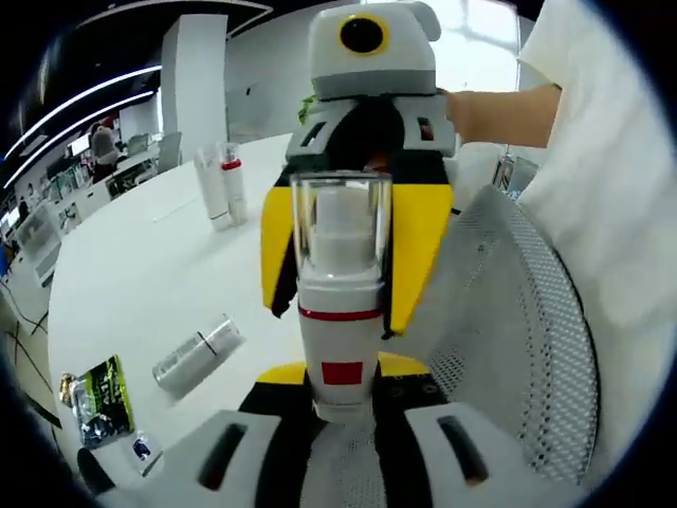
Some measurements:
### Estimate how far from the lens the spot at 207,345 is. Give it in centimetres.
19.5

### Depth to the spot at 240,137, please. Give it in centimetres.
285.9

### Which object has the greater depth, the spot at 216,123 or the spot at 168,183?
spot at 216,123

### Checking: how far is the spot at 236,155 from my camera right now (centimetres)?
36.2

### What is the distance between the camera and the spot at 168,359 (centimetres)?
16.5

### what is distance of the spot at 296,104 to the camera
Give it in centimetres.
232.7

